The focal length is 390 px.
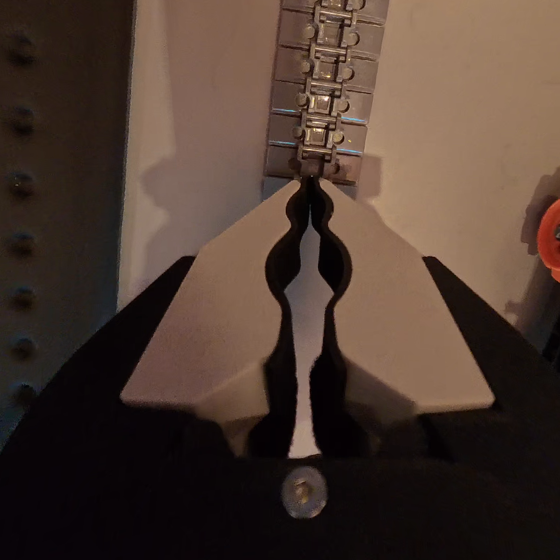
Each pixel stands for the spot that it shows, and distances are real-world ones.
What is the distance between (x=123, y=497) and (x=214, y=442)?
0.01 m

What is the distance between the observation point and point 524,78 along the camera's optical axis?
0.452 ft

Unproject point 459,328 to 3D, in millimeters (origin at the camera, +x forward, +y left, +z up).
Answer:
(76, -36, -8)

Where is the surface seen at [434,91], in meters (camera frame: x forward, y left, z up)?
(0.141, -0.062, 0.076)

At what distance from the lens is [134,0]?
125 mm

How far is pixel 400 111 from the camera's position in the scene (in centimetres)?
14.4

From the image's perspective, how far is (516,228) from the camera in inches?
6.53

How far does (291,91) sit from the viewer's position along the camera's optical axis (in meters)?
0.14

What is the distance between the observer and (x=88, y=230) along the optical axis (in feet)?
0.49

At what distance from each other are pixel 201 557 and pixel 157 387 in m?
0.03

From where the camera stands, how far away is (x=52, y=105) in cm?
12.7

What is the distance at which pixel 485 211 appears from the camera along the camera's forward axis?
0.16m

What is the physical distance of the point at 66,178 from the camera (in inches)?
5.43

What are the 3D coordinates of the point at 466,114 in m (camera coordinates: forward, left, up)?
(0.145, -0.076, 0.068)
